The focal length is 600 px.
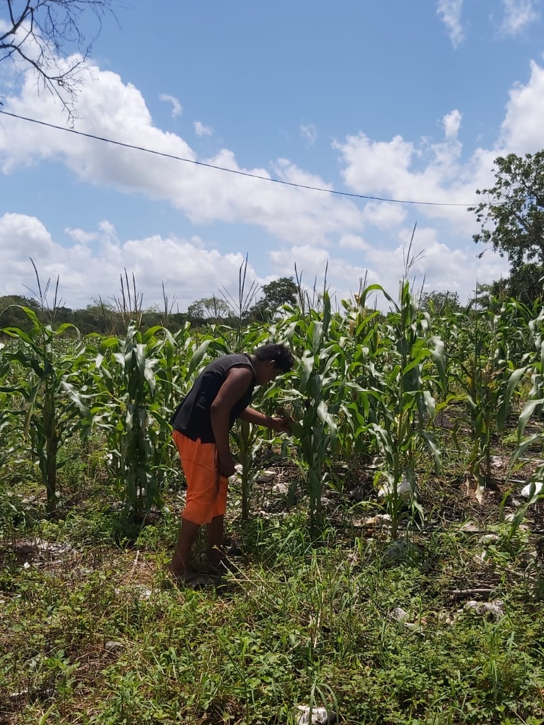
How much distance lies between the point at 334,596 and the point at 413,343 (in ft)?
6.02

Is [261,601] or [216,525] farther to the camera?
[216,525]

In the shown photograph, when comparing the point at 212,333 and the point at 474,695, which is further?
the point at 212,333

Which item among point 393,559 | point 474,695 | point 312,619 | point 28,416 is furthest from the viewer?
point 28,416

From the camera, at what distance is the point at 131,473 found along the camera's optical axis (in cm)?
461

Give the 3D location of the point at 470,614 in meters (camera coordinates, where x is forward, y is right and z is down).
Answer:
(3.09, 1.07, 1.35)

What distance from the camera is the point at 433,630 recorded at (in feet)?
9.64

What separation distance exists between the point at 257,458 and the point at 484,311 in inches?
103

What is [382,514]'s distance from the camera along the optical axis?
4691mm

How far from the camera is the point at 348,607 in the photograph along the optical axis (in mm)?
3139

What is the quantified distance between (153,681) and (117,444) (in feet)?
8.17

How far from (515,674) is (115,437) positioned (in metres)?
3.41

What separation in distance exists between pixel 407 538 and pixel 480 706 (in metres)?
1.54

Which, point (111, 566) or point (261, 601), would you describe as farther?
point (111, 566)

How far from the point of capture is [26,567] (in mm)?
4075

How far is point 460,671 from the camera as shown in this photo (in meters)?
2.56

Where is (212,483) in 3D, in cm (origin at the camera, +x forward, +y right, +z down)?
(388, -38, 79)

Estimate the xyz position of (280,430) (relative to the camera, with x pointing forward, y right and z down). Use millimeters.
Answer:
(4100, 64, 470)

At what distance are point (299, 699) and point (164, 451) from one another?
8.41 ft

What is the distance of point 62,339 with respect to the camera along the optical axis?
47.6 ft

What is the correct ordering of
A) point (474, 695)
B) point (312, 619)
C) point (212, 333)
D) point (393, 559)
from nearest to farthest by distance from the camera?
1. point (474, 695)
2. point (312, 619)
3. point (393, 559)
4. point (212, 333)

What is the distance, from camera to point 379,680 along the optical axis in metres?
2.59

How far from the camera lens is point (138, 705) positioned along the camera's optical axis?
2.52m
